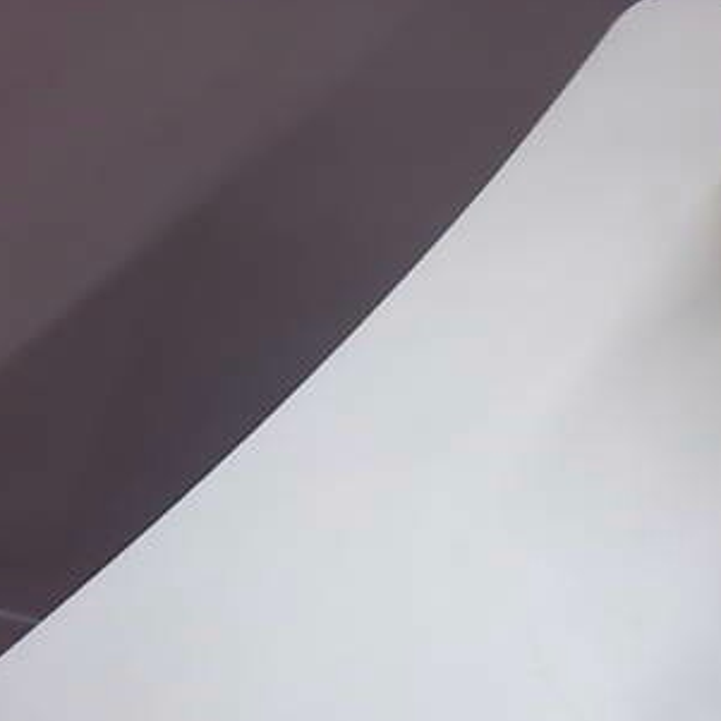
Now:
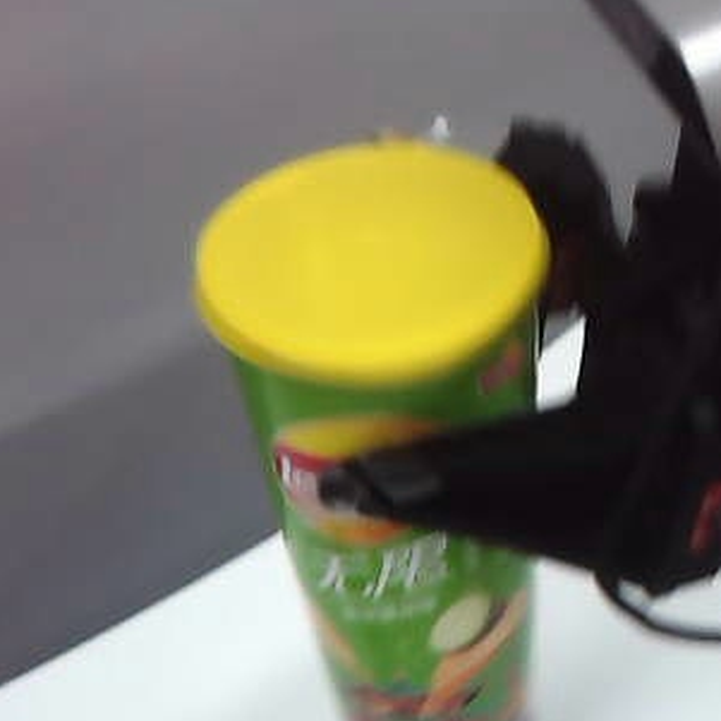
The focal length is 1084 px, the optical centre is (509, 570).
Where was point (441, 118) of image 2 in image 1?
out of view
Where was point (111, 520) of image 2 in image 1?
[153, 420]
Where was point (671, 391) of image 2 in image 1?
moved
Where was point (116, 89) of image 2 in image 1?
out of view
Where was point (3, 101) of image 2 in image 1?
out of view
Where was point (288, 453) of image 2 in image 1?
moved
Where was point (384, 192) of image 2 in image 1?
out of view
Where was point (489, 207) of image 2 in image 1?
out of view
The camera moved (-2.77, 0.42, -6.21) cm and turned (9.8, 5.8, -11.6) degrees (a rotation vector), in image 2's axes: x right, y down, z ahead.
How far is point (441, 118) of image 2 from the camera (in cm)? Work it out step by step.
Match in image 1: out of view, so can't triangulate
Depth by eye: about 92.5 cm
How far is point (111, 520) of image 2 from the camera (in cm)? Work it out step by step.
Match in image 1: (153, 420)
Lens distortion: small
With the camera's turn undone = (153, 420) rotated by (-9.8, -5.8, 11.6) degrees = (54, 522)
Parallax in x = 54 - 111 = -57 px
Pixels from centre = 54 - 509 = -455 px
Depth = (focal length * move right - pixels from centre * move ahead) / parallax = (1084 * (-2.77) - (-455) * (-6.21)) / (-57) = (-3002.68 - 2825.55) / (-57) = -5828.23 / (-57) = 102.2 cm
